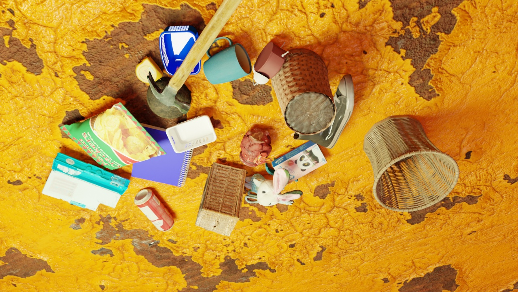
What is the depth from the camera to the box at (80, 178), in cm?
118.6
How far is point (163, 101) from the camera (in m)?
0.985
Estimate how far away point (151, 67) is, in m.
0.955
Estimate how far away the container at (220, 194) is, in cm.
115.1
